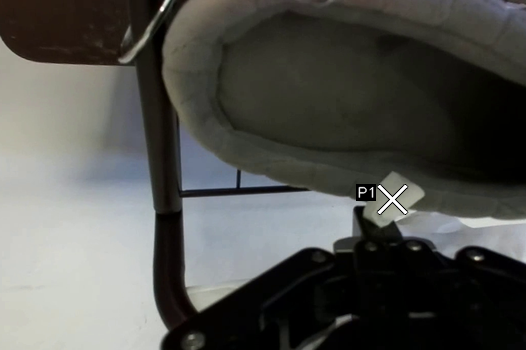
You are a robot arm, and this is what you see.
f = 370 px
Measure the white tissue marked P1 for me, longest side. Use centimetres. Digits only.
2.4
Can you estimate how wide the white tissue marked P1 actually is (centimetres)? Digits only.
1.6
